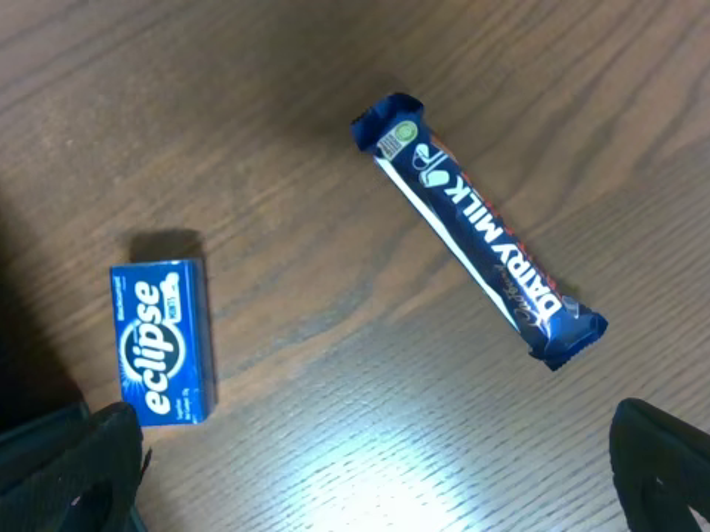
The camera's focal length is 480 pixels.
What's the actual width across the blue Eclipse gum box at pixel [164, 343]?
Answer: about 4.1cm
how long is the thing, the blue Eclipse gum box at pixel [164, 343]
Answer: about 7.7cm
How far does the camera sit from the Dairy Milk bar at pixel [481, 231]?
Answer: about 20.9cm
